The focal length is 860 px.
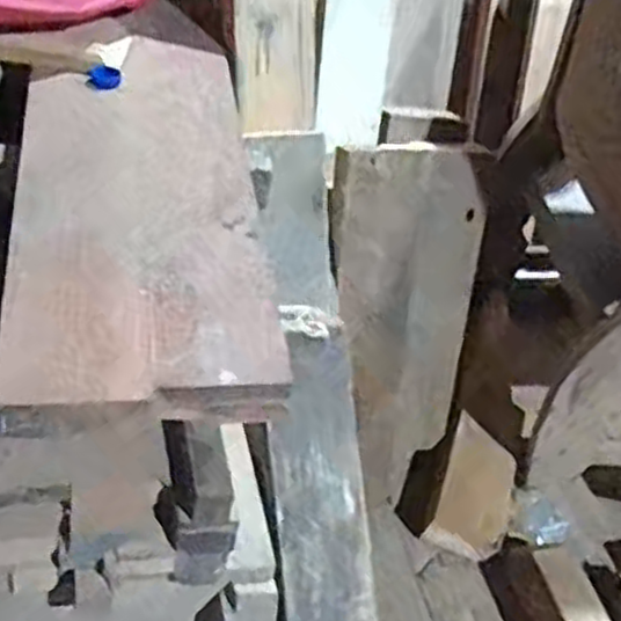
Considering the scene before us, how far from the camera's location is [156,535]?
2.280 ft

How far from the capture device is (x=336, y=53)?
123.3 cm

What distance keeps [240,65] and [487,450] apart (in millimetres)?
741

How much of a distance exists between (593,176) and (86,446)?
105.6 centimetres

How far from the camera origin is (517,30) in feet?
5.531

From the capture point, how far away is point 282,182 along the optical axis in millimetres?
1001

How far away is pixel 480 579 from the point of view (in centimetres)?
129.9

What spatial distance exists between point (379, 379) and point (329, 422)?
0.360 meters

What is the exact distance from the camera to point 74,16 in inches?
37.13

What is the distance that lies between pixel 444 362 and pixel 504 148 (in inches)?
14.34

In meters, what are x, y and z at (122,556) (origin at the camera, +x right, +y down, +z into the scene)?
(-0.157, 0.206, 0.690)

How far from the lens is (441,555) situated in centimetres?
132.2

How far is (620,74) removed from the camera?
1366 mm

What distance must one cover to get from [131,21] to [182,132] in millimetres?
208

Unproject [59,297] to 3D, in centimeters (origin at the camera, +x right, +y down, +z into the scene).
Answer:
(-19.3, -1.0, 65.1)

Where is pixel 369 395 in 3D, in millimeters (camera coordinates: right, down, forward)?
(88, 132, 1315)

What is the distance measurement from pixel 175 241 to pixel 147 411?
0.609ft

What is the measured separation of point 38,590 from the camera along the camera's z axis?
2.357 feet
